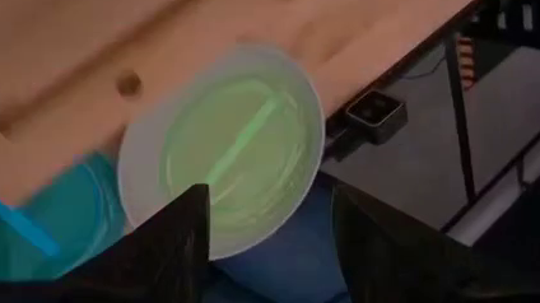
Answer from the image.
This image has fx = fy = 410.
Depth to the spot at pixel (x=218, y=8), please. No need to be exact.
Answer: 0.15 m.
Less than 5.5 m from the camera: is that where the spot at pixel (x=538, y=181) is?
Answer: Yep.
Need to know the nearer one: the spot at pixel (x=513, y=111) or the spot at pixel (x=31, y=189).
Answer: The spot at pixel (x=31, y=189).
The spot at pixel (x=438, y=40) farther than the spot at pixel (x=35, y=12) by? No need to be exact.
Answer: 0.38 m.
